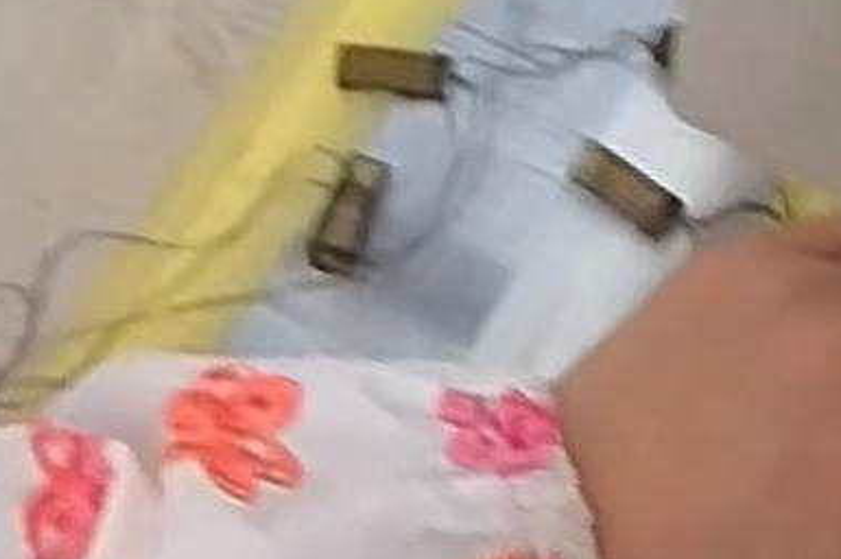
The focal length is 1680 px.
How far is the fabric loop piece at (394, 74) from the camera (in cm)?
38.1
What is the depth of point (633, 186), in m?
0.36
